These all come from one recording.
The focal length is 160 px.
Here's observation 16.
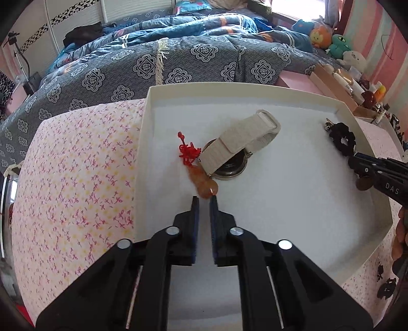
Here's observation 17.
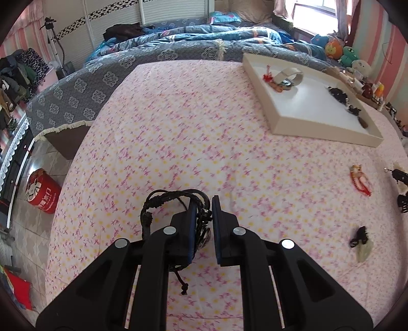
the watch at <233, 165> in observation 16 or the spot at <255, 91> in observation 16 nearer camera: watch at <233, 165> in observation 16
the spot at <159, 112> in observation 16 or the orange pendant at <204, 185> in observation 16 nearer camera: orange pendant at <204, 185> in observation 16
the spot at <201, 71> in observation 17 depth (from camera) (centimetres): 29
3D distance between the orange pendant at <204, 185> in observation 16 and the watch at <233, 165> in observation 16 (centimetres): 3
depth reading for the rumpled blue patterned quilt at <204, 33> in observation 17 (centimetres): 101
